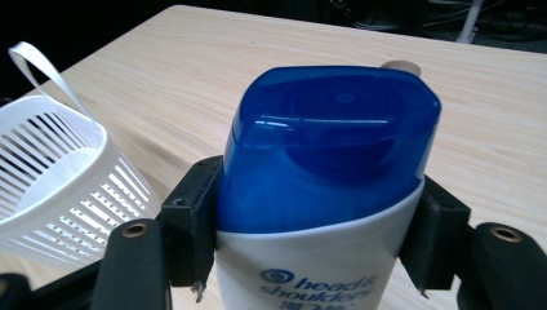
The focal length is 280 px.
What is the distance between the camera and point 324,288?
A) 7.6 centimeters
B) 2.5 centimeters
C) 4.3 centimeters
A
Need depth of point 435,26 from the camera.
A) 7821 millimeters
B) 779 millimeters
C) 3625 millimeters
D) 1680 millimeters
D
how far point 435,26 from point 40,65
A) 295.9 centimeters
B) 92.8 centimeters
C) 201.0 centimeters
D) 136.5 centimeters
C
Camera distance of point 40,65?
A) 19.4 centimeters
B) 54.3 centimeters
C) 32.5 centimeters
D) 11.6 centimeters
A
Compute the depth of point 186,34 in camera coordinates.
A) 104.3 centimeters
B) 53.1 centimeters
B
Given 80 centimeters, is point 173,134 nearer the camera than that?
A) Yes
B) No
A
